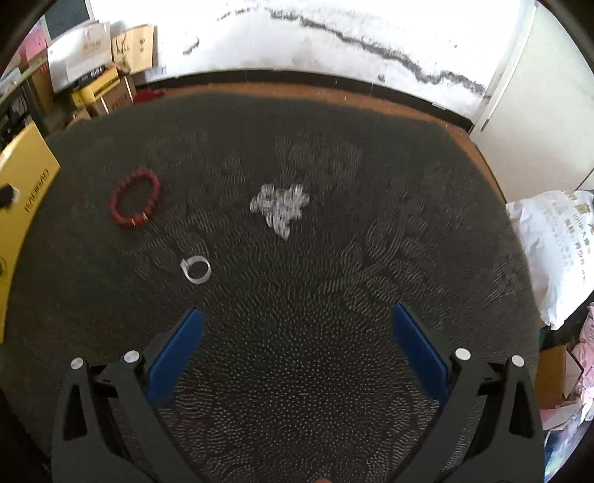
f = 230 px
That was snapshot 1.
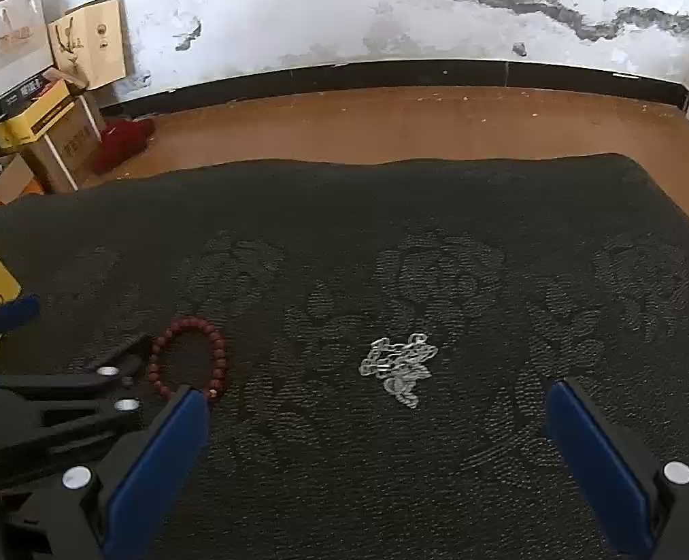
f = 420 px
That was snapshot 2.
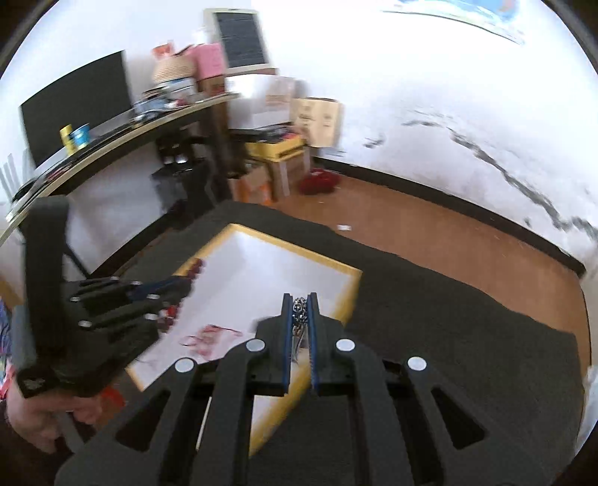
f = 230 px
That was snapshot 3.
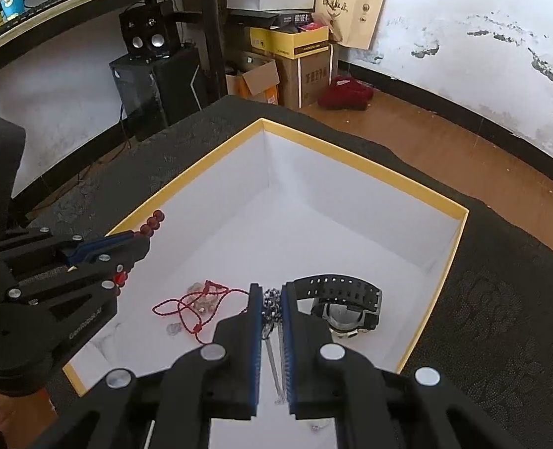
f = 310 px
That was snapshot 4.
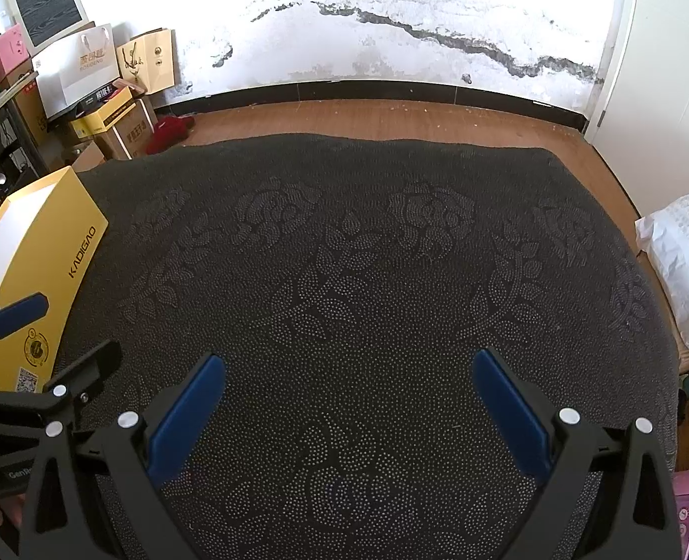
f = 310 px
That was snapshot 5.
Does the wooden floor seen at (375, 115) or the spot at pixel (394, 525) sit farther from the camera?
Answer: The wooden floor seen at (375, 115).
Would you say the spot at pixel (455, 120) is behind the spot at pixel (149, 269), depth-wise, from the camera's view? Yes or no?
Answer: Yes.
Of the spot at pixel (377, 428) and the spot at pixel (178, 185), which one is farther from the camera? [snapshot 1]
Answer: The spot at pixel (178, 185).
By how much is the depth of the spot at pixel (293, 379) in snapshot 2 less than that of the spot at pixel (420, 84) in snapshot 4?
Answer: 105.3 cm.
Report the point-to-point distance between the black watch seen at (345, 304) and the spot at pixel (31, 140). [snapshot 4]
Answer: 134.8 cm.
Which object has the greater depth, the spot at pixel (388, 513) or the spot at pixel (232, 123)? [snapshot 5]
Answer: The spot at pixel (232, 123).
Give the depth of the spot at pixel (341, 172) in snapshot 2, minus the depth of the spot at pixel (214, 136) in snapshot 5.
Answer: -87.5 cm.
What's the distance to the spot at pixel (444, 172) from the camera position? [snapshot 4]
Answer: 107.5 cm.
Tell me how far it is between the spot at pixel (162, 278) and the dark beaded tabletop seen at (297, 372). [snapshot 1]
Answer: 11.4 cm.
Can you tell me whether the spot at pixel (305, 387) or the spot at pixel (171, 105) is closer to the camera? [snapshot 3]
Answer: The spot at pixel (305, 387).
